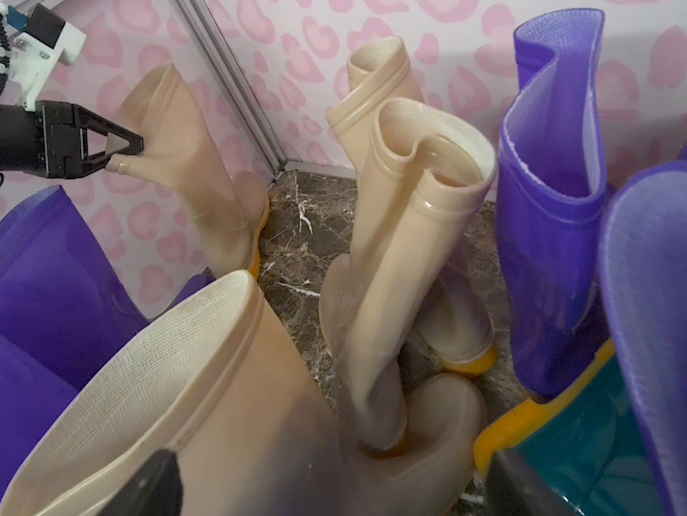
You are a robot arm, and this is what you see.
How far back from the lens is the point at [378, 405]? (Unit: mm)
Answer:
334 mm
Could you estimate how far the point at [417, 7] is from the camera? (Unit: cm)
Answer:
45 cm
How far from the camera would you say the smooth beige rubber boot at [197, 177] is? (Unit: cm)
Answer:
50 cm
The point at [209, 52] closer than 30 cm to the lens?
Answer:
no
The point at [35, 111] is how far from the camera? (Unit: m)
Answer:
0.37 m
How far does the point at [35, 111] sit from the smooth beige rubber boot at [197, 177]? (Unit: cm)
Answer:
17 cm
